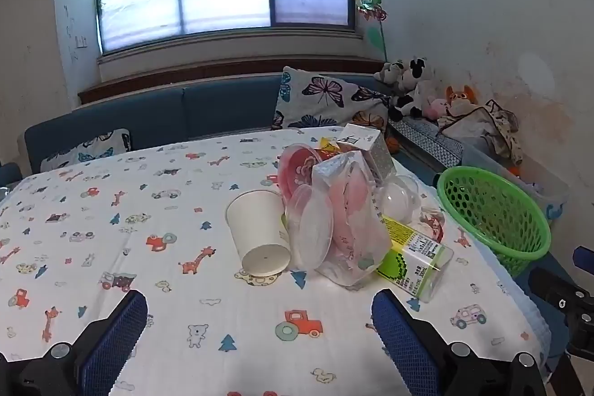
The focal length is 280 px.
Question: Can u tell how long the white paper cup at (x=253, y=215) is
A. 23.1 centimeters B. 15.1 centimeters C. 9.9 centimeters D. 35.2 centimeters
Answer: C

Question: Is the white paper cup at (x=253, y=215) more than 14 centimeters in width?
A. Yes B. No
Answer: B

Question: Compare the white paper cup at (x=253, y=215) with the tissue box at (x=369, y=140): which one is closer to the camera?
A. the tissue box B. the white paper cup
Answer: B

